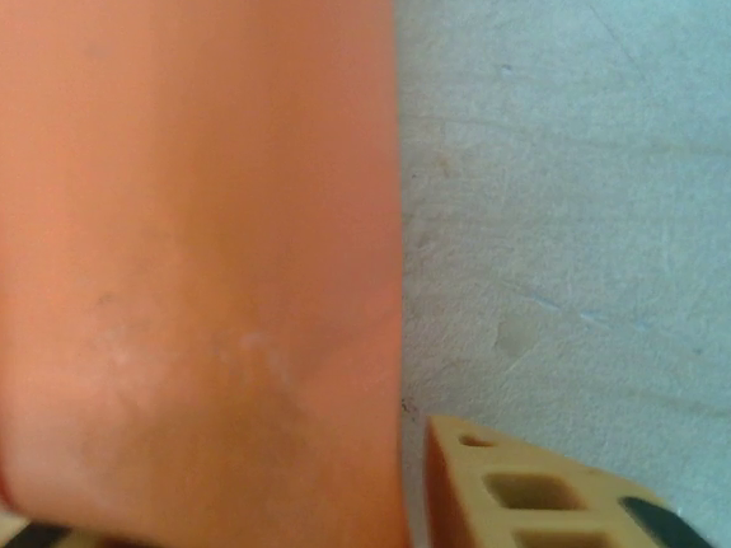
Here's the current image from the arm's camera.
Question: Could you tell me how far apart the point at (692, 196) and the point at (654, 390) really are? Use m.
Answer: Looks like 0.035 m.

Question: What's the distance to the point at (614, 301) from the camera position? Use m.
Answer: Estimated at 0.092 m.

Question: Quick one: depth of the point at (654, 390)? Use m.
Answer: 0.091 m.

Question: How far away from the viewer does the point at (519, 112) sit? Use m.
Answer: Roughly 0.093 m.

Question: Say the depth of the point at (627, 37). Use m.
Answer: About 0.087 m from the camera.

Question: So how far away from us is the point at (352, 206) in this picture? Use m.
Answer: Maybe 0.100 m.

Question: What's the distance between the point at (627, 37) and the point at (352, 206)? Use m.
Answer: I'd say 0.058 m.

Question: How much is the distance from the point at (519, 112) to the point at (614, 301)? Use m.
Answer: approx 0.039 m

